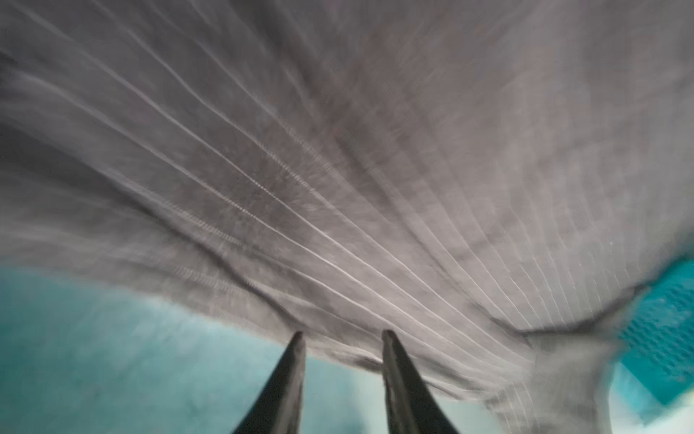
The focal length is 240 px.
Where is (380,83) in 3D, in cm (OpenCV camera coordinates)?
(1.3, -4.2, 8.6)

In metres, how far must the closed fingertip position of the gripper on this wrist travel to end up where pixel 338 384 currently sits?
0.107

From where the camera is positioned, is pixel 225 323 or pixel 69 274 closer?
pixel 69 274

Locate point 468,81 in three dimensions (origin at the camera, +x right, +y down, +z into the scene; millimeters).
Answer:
(49, -47, 94)

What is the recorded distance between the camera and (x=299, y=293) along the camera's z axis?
0.123 metres

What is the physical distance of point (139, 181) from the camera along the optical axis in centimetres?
7.7

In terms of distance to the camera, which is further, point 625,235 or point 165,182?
point 625,235

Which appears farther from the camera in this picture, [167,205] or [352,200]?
[352,200]

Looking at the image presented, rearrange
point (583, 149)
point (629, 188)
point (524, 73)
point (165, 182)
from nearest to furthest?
point (165, 182) < point (524, 73) < point (583, 149) < point (629, 188)

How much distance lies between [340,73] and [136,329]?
0.410 feet

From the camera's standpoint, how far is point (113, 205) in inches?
3.05

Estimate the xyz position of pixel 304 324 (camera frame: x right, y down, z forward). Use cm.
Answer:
(-2.2, 5.9, 13.5)

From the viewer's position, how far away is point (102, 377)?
0.349 feet

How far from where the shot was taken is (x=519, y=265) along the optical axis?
0.570 feet

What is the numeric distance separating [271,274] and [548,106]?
5.76 inches

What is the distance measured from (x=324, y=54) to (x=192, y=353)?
13.6 cm

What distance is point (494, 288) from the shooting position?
18.1 centimetres

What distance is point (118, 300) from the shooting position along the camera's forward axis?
9.3 centimetres

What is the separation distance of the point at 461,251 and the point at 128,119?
0.527 ft

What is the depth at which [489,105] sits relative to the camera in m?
0.102

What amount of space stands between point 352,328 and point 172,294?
9.8cm

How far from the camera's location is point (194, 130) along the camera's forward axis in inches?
2.96

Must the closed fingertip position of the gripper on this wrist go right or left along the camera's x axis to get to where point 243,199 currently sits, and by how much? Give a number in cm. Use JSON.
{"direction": "left", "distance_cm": 3.7}

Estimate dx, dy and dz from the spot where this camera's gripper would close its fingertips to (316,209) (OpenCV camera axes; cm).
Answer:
(-1.1, -5.2, 0.9)

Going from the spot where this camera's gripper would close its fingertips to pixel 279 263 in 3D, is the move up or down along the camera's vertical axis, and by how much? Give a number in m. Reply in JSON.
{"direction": "up", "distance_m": 0.029}

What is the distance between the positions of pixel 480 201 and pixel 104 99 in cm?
15.3

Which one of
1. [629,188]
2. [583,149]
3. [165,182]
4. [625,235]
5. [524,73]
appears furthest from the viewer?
[625,235]
